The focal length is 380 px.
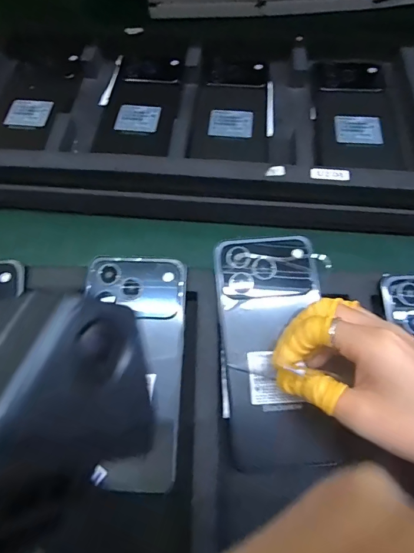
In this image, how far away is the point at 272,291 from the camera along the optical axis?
29.1 centimetres

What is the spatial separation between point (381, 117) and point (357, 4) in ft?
0.888

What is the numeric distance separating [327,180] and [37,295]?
262 mm

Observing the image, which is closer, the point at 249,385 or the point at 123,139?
the point at 249,385

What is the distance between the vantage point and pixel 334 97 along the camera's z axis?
0.399 metres

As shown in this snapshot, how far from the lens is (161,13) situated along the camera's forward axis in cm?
51.0

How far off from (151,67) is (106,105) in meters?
0.069

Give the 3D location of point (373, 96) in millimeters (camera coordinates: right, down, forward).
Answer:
(172, -188, 394)

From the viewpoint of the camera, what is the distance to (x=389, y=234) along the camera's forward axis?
0.384 m

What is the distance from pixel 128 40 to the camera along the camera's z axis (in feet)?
1.392

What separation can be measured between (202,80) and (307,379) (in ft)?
1.064

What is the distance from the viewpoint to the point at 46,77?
0.403 m

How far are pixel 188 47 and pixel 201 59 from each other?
2.1 centimetres

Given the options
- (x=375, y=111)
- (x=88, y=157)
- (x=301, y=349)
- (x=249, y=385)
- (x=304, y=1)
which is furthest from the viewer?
(x=304, y=1)

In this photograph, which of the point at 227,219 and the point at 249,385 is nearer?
the point at 249,385

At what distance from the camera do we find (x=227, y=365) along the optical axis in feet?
0.924

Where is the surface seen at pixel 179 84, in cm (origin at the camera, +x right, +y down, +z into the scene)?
(-3.1, -20.8, 40.2)

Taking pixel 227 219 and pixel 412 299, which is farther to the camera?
pixel 227 219

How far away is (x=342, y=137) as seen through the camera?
0.369m

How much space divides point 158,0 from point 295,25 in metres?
0.199

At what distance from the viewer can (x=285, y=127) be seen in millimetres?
385

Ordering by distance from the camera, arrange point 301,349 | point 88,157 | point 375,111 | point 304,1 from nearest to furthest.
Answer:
point 301,349 < point 88,157 < point 375,111 < point 304,1

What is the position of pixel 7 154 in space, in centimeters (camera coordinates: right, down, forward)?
(-18.9, -11.6, 35.1)
